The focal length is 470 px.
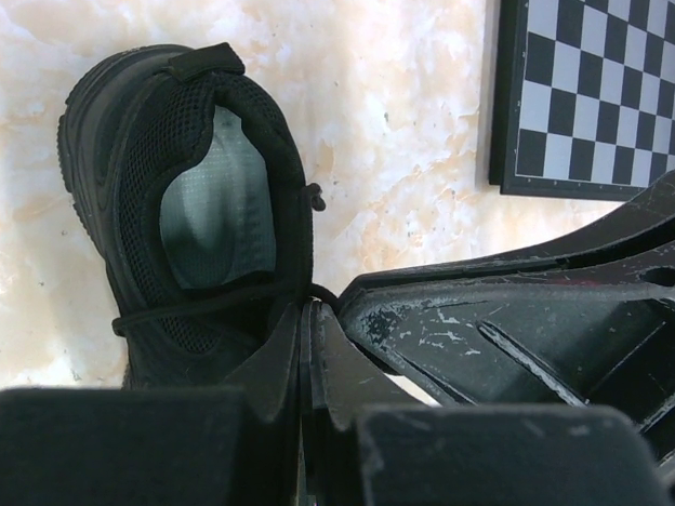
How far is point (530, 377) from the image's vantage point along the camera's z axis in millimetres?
137

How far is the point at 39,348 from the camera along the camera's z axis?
0.214 m

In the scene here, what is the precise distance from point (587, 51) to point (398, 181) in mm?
221

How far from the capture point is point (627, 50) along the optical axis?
1.443 ft

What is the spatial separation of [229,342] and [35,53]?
6.32 inches

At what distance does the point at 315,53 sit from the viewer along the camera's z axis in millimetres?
281

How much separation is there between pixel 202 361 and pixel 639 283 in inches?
5.27

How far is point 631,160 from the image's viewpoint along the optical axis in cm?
46.6

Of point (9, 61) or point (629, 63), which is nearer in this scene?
point (9, 61)

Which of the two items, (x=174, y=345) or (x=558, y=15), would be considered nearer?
(x=174, y=345)

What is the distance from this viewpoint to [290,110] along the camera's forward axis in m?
0.276

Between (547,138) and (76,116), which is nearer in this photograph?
(76,116)

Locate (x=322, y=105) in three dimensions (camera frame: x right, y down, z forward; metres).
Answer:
(-0.010, -0.091, 0.288)

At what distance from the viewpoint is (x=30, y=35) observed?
0.199m

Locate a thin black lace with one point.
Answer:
(201,304)

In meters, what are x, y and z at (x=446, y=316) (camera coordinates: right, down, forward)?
(0.029, 0.017, 0.128)

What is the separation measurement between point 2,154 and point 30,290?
0.207ft

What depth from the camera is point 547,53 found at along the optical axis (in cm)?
37.5
